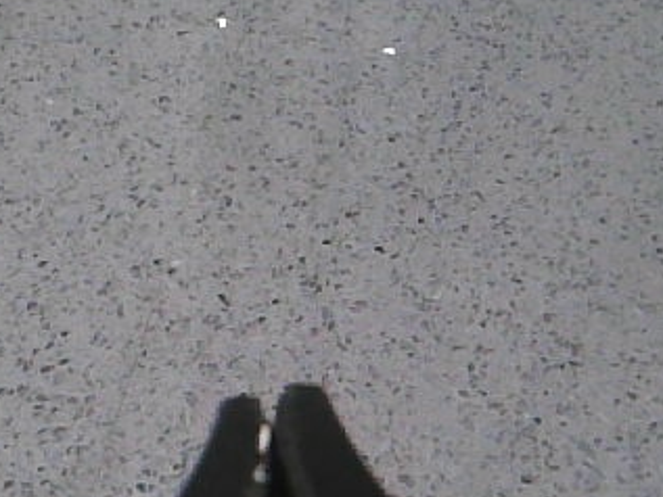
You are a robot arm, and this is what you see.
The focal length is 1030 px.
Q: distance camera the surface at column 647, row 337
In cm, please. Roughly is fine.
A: 30cm.
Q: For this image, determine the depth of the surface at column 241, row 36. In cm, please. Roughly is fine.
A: 34cm.
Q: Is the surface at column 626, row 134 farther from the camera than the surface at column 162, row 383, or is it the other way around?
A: The surface at column 626, row 134.
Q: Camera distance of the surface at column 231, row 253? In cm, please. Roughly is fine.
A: 29cm.
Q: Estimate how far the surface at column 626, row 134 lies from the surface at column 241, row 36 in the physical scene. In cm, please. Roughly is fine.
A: 13cm.
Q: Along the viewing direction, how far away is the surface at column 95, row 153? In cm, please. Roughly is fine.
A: 30cm.
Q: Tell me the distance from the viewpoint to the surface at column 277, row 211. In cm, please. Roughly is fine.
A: 30cm.
